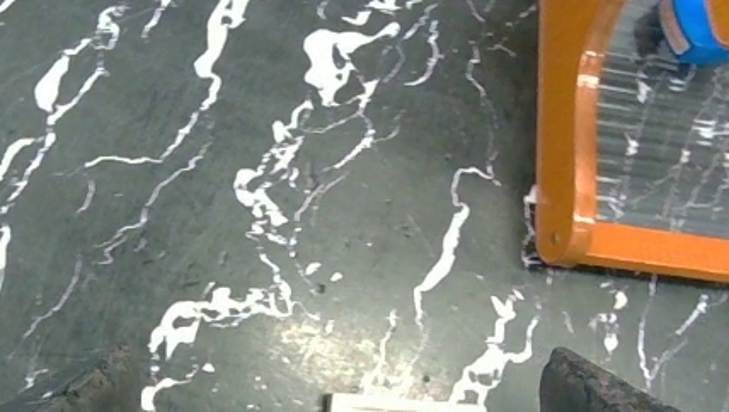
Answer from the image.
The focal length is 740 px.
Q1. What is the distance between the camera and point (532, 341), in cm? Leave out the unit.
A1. 35

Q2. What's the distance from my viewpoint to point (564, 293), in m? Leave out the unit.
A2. 0.36

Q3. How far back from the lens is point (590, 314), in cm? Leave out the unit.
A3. 36

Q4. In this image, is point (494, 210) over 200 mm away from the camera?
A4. Yes

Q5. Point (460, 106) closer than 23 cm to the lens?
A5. No

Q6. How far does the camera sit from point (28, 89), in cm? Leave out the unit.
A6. 34

